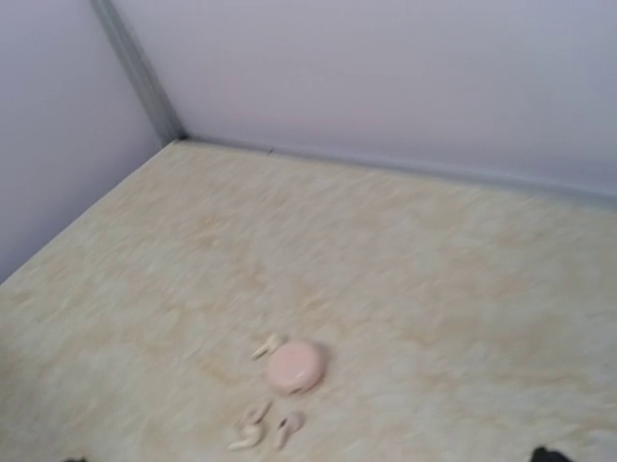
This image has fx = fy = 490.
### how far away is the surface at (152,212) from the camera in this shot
74.3 cm, roughly.

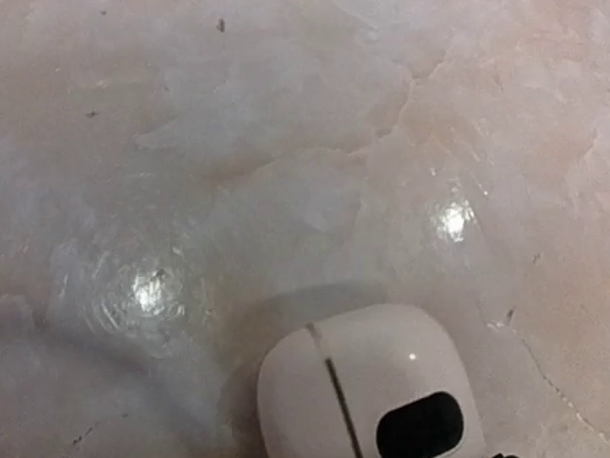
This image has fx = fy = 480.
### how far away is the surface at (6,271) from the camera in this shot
10.3 cm, roughly.

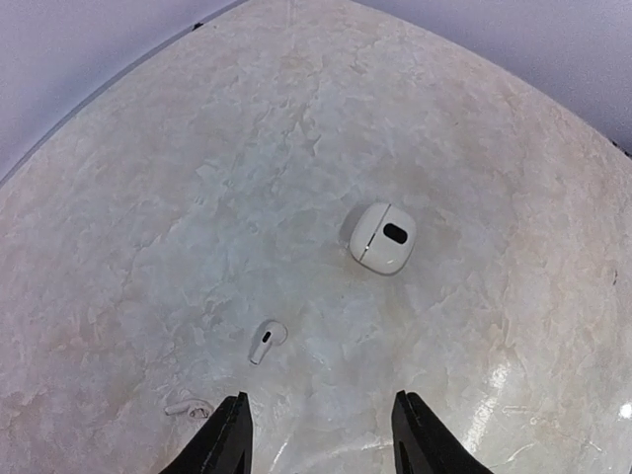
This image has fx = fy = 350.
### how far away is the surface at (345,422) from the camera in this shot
20.9 cm, roughly.

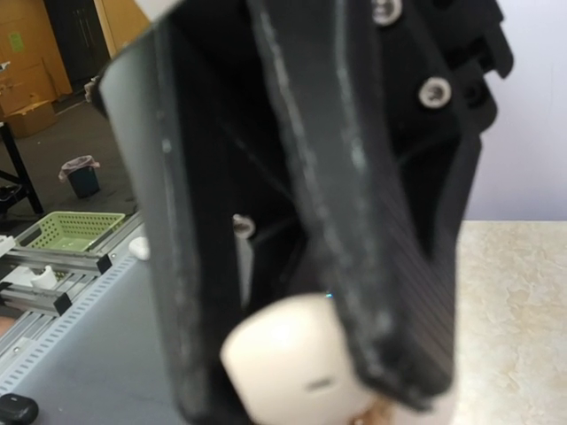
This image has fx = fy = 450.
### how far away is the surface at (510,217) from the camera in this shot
71.1 cm, roughly.

